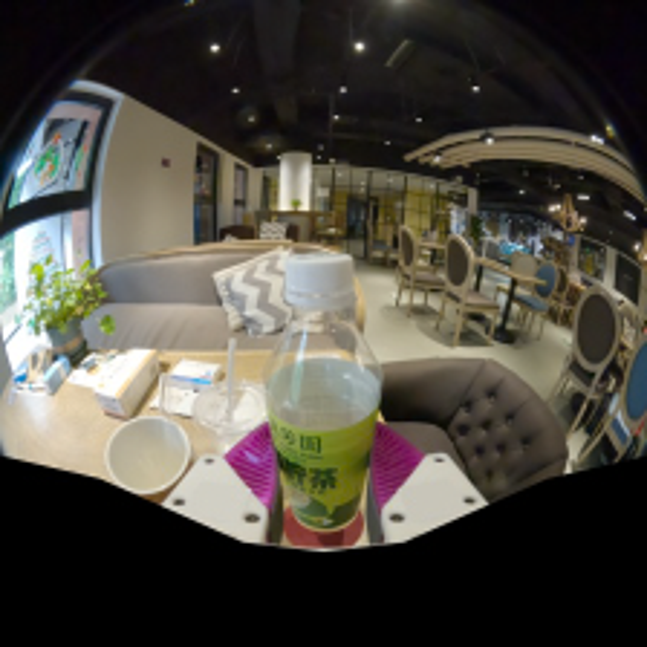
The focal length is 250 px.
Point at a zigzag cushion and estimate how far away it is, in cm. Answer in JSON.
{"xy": [255, 293], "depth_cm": 114.1}
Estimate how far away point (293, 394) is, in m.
0.088
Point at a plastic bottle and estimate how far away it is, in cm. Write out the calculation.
Position in the image: (322, 379)
Opposite edges: (267, 392), (379, 392)
Size in the image = 379 - 267 = 112 px
Real size: about 4.3 cm
Distance from the camera = focal length * real size / size in the image = 250 * 4.3 / 112 = 9.6 cm
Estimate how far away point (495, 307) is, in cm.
195.8
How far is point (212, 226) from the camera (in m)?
3.823
